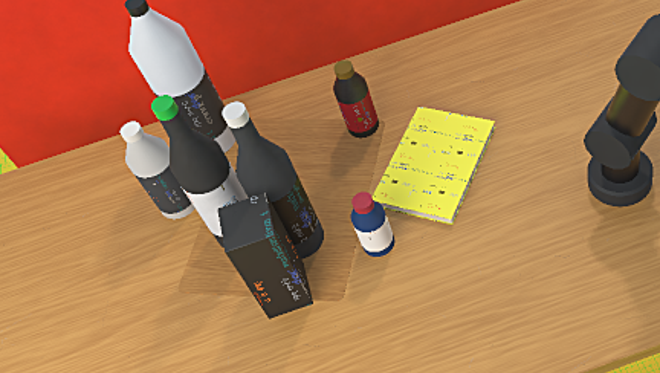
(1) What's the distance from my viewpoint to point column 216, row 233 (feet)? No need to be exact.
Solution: approx. 4 ft
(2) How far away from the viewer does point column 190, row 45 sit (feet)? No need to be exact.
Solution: approx. 5 ft
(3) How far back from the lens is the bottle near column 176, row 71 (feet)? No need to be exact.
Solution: approx. 4 ft
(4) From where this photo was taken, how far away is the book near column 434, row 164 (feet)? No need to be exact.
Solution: approx. 5 ft
